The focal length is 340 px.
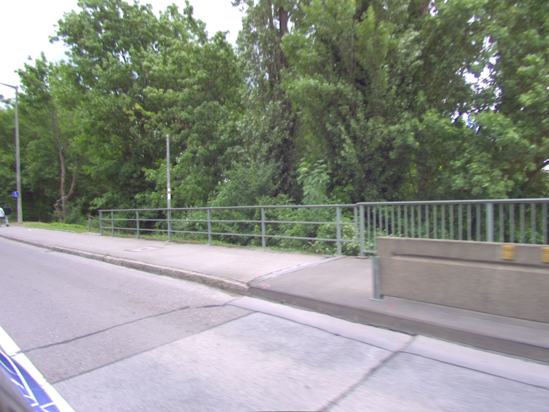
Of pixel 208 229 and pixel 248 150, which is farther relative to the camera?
pixel 248 150

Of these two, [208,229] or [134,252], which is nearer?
[134,252]

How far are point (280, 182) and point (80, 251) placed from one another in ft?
27.3

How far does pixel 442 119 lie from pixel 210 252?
7.20 metres

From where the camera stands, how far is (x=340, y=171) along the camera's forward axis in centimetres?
1179

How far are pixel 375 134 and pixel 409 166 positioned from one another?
1701 millimetres

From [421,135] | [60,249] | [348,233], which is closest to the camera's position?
[348,233]

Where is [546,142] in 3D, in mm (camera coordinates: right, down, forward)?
(6904, -1564, 8341)

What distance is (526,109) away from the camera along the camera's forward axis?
8.96 meters

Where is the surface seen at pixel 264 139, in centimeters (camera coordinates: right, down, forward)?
(-42, -300, 1589)

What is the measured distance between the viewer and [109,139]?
24.6m

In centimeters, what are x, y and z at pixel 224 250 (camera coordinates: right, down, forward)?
(-131, 115, 923)

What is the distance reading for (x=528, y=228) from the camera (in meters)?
10.0

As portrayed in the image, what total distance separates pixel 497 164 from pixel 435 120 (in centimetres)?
203

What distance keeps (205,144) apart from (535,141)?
13.5 meters

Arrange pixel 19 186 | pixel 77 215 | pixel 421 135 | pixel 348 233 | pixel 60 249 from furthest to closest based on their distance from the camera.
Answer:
pixel 77 215 > pixel 19 186 > pixel 60 249 > pixel 421 135 > pixel 348 233

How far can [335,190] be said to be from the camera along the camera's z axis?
11564 millimetres

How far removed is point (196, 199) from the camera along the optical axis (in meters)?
15.5

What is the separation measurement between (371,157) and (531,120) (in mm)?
4219

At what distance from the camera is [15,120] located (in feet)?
113

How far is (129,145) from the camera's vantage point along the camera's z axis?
72.0 feet

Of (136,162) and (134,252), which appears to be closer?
(134,252)

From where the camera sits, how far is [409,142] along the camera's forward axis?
31.7 ft
